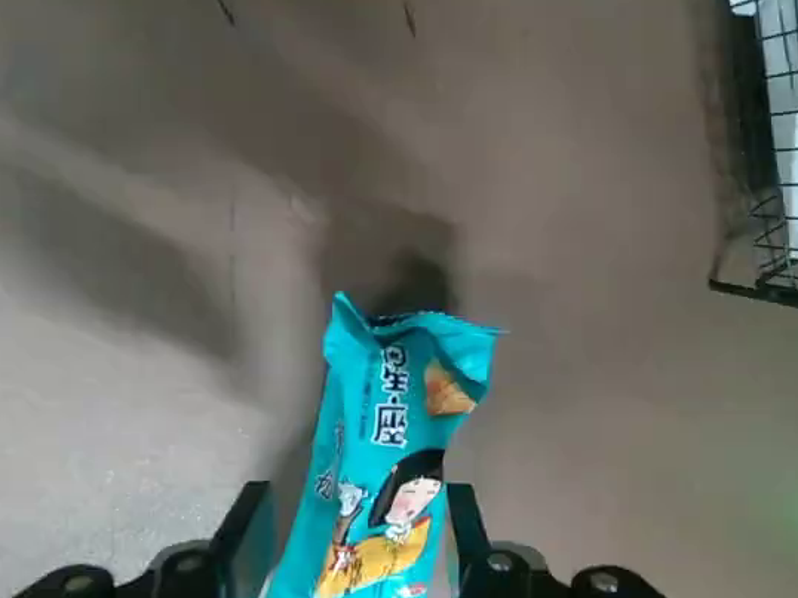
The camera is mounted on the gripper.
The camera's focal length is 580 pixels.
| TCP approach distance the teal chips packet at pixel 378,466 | 0.006 m |
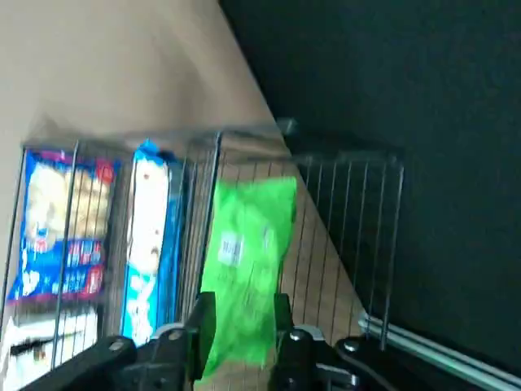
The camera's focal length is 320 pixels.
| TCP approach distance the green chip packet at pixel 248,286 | 0.023 m |
